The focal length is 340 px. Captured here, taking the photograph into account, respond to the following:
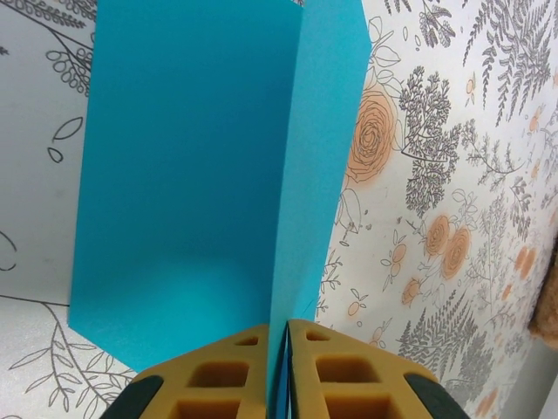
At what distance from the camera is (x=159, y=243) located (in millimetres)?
100

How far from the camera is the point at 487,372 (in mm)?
411

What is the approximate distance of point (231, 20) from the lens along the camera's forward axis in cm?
9.6

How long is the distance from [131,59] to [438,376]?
0.338 m

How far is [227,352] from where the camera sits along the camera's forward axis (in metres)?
0.073

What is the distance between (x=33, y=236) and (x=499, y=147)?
0.904 feet

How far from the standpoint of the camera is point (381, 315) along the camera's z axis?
0.201 m

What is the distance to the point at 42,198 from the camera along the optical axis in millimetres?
80

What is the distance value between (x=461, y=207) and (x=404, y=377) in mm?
199

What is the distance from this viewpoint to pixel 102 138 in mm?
84

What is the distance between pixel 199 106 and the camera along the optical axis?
0.314 ft

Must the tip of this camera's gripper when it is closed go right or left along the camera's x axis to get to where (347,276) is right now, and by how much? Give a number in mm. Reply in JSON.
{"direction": "right", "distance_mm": 33}

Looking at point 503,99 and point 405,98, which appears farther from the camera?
point 503,99

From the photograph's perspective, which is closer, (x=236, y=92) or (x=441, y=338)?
(x=236, y=92)

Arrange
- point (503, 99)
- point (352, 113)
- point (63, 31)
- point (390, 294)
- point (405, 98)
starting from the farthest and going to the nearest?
point (503, 99) → point (390, 294) → point (405, 98) → point (352, 113) → point (63, 31)

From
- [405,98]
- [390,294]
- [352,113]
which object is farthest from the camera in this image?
[390,294]

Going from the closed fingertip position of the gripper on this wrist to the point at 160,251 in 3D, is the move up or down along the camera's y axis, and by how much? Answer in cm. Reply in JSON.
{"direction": "up", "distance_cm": 2.3}

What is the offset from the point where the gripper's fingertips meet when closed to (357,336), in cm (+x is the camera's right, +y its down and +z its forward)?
(4.4, 3.6, 9.7)

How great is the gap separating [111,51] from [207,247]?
6.0cm

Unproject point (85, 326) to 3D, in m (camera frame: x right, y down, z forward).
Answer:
(-0.053, 0.033, 0.095)

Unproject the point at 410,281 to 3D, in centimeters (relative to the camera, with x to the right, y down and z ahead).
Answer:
(8.4, 4.4, 21.2)

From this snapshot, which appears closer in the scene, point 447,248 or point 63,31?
point 63,31

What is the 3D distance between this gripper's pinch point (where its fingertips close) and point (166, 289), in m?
0.038

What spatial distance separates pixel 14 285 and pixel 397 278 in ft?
0.592

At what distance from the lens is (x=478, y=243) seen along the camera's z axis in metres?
0.269

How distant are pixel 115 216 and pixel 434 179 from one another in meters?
0.171

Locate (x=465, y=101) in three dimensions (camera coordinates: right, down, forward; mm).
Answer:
(108, -61, 193)
